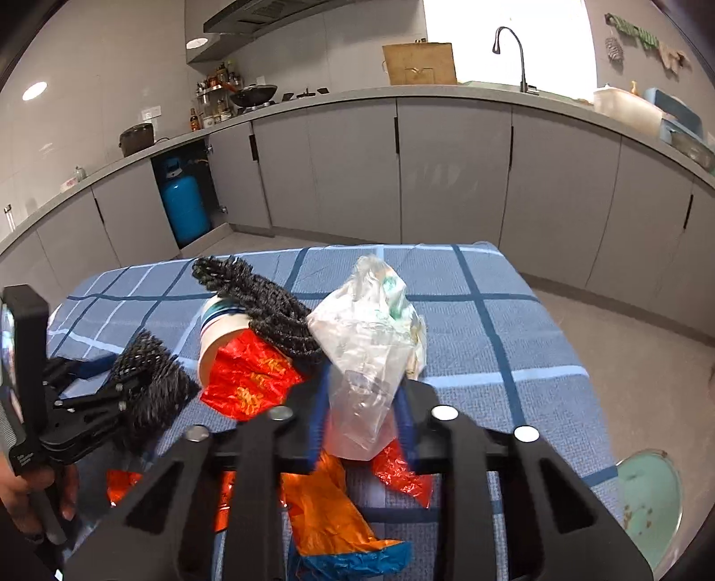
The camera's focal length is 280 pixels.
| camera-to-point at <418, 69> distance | 39.4 in |
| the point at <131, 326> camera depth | 11.3 in |
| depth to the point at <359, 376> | 3.8 in |
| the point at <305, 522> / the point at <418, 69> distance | 61.0 in |
